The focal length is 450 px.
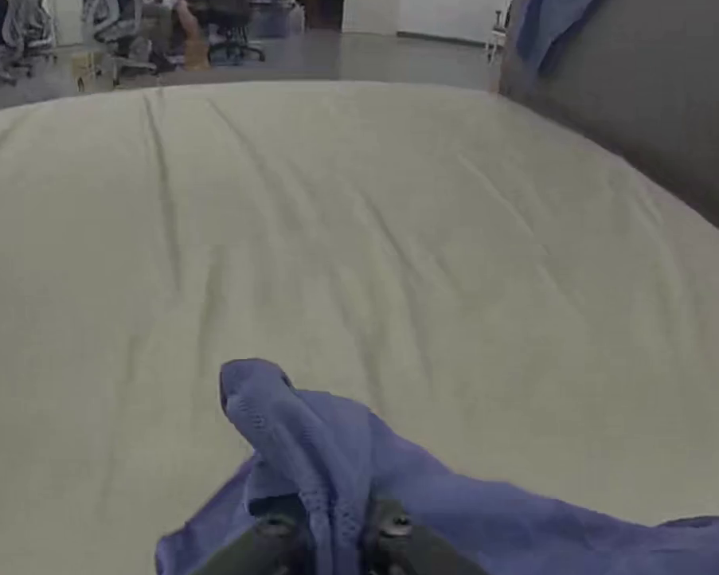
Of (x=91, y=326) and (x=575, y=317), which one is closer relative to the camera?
(x=91, y=326)

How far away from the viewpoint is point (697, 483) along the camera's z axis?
26.9cm

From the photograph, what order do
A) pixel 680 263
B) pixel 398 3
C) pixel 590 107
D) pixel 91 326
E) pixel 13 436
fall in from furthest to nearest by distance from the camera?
pixel 398 3
pixel 590 107
pixel 680 263
pixel 91 326
pixel 13 436

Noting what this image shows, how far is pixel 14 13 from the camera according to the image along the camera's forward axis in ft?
9.534

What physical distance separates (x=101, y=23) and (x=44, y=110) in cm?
276.4

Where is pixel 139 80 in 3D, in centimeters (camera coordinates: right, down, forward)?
(-171.9, -165.8, 308.5)

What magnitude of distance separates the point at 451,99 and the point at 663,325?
0.831 m

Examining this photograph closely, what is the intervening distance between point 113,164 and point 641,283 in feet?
2.359

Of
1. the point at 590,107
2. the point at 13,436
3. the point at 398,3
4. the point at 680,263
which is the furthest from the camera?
the point at 398,3

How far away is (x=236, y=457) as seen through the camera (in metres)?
0.260

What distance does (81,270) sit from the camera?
1.248 feet

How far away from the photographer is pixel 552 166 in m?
0.759

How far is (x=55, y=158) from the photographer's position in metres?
0.585

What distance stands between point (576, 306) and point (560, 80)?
2.673ft

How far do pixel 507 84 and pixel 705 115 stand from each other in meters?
0.648

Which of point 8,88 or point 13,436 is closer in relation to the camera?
point 13,436

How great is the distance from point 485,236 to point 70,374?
17.42 inches

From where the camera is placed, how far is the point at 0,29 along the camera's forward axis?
281.6 centimetres

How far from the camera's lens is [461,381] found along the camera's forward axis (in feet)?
1.093

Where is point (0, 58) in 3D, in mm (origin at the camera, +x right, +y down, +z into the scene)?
(-3340, -2208, 3018)

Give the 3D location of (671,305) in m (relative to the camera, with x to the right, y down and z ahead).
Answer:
(0.366, 0.019, 0.454)

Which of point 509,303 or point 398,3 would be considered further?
point 398,3

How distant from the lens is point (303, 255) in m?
0.438
